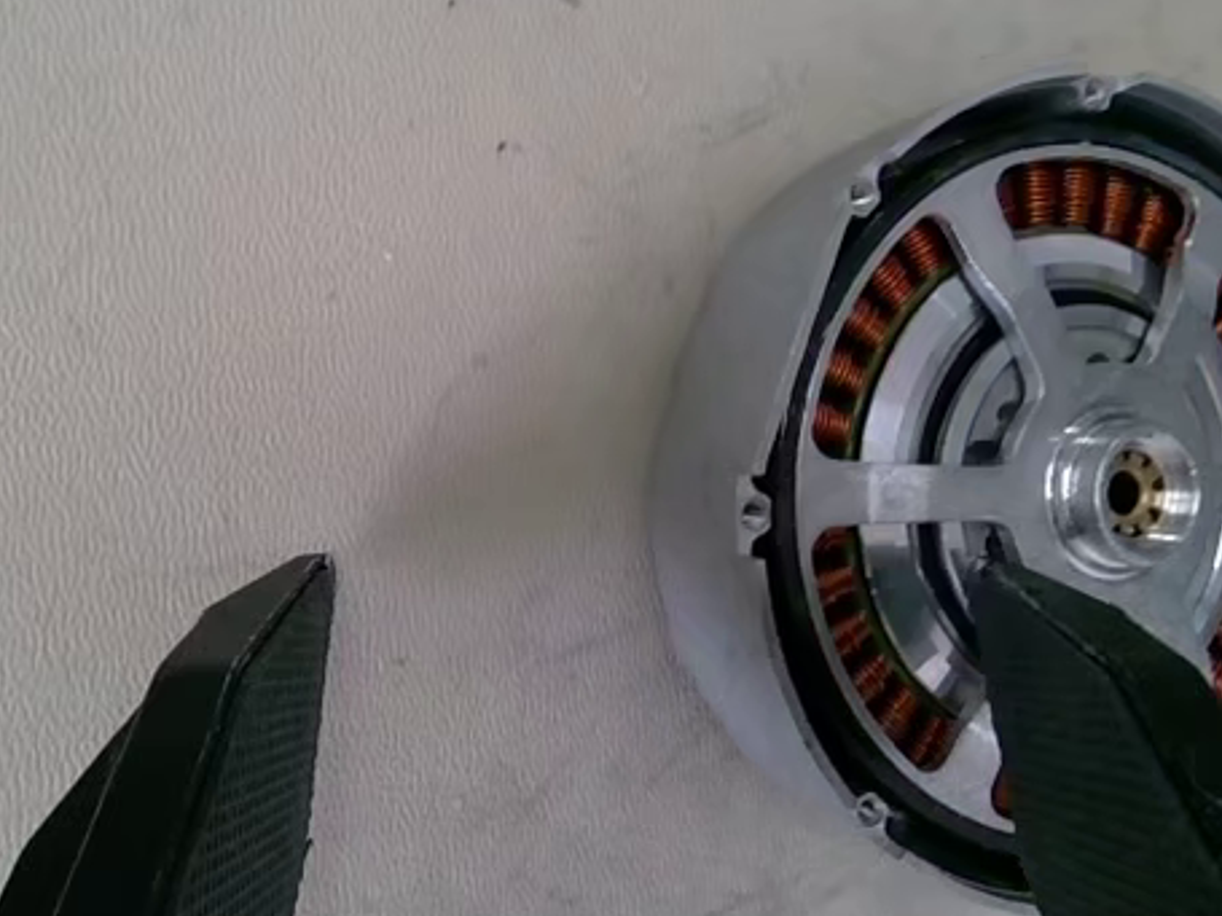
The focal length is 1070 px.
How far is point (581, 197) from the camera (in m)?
0.117
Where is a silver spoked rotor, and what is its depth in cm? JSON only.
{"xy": [1035, 503], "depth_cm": 10.8}
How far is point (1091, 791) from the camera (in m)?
0.079
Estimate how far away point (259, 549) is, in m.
0.104
